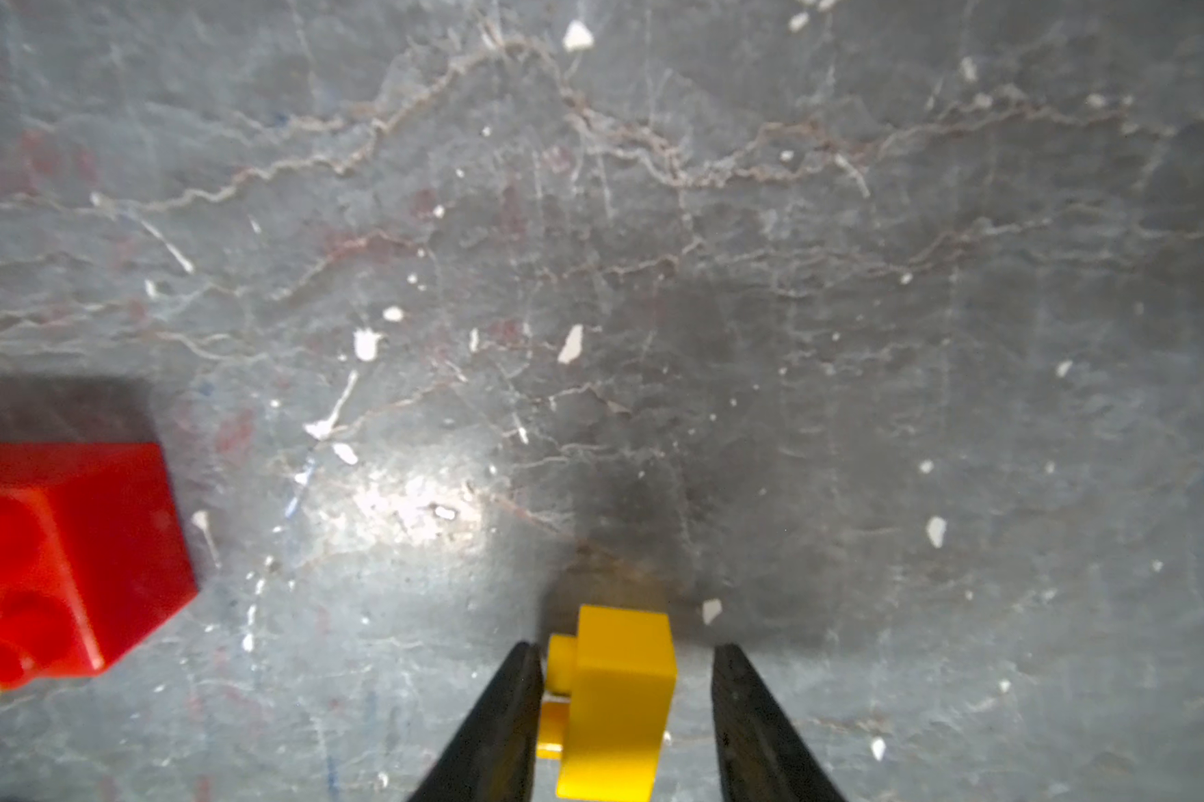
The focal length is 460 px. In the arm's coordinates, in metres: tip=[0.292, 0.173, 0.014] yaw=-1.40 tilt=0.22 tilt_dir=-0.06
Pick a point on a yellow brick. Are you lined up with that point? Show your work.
Yellow brick: pixel (619, 708)
Where the gripper would land: (637, 664)
Gap right in the image: about -0.004 m
Gap up in the image: about 0.002 m
Image right, in the arm's axes = (cos(yaw), sin(yaw)) = (cos(-1.40), sin(-1.40)) = (0.170, -0.985)
Image up, in the arm's axes = (-sin(yaw), cos(yaw)) = (0.985, 0.170)
Move = gap right * image right + gap up * image up = -0.004 * (0.170, -0.985) + 0.002 * (0.985, 0.170) = (0.001, 0.004) m
Goal = tip + move = (0.292, 0.173) + (0.001, 0.004) = (0.293, 0.177) m
Distance to move = sqrt(0.001^2 + 0.004^2) = 0.004 m
Lined up (within 0.02 m)? 0.004 < 0.02, so yes
